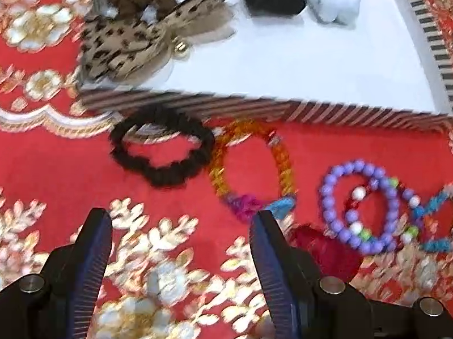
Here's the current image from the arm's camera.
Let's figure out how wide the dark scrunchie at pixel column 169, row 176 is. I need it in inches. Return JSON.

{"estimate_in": 2.5}

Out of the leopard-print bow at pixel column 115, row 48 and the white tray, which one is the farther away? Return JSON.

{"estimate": "white tray"}

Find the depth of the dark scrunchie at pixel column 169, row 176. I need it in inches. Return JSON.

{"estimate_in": 9.1}

